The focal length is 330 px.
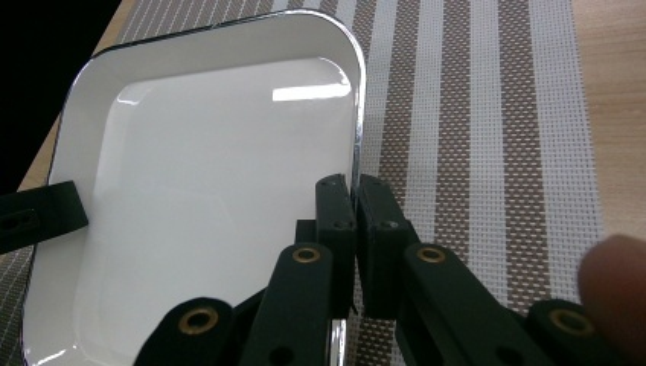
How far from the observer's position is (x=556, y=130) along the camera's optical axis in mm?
116

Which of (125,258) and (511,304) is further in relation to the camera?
(125,258)

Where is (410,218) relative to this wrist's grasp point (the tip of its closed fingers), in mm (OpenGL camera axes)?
(24, -7, -10)

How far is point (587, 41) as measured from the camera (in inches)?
4.88

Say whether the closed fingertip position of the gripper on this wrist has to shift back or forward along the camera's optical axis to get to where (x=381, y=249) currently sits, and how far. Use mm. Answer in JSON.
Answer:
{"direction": "back", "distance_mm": 38}

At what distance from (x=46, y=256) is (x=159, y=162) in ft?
0.202

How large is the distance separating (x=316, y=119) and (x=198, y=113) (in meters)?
0.063

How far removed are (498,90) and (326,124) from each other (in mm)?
70

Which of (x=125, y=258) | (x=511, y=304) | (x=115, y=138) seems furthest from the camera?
(x=115, y=138)

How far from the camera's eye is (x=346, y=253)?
7.6cm

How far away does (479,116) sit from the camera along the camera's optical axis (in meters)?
0.128

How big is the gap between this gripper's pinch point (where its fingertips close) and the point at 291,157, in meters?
0.028

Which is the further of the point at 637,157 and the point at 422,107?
the point at 422,107

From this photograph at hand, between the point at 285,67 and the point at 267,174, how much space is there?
0.156 ft

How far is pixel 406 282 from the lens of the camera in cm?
7.0

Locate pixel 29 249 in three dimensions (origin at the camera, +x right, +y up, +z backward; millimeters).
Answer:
(-178, -41, -200)

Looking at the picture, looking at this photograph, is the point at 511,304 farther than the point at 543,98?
No

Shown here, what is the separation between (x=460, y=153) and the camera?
0.125 meters

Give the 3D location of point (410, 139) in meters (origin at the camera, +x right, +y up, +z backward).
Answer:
(0.036, 0.018, -0.135)

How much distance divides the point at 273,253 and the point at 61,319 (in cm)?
10.6

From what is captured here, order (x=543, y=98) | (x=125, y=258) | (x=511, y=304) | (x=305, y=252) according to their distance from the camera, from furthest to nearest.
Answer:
1. (x=125, y=258)
2. (x=543, y=98)
3. (x=511, y=304)
4. (x=305, y=252)

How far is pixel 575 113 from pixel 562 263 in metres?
0.054

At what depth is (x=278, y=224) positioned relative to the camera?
0.381 feet

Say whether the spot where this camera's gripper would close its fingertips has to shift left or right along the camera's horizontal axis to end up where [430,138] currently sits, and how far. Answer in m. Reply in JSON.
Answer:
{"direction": "right", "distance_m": 0.034}

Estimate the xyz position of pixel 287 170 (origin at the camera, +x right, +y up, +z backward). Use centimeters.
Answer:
(-1.3, 0.5, -12.2)

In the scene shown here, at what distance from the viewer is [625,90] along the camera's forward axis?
0.113m

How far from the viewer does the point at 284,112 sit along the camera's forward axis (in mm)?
131
